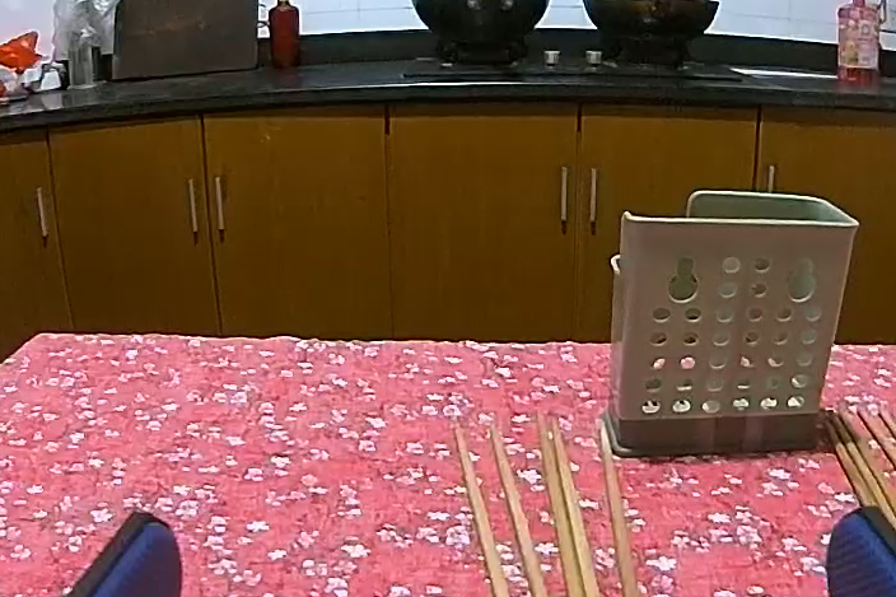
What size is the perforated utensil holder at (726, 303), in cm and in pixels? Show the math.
Physical size: about 15.8 cm
Opposite edges: (729, 452), (735, 192)
Size in the image = sqrt((735 - 729)^2 + (452 - 192)^2) = 260 px
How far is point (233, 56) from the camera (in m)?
1.922
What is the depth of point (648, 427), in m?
0.451
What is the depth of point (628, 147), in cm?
155.3
